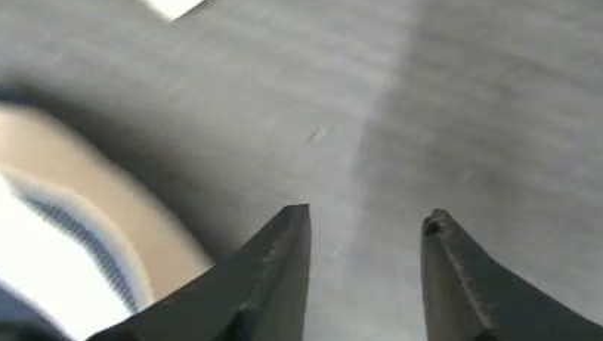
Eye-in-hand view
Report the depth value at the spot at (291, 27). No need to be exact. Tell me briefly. About 0.19 m.
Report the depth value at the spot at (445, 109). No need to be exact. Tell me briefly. About 0.17 m.
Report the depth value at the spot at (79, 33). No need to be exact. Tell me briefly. About 0.22 m.
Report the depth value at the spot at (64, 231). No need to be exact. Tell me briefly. About 0.21 m.
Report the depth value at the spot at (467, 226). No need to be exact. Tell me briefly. About 0.18 m.
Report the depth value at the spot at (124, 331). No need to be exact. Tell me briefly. About 0.08 m.
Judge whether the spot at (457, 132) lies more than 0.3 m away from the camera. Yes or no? No.
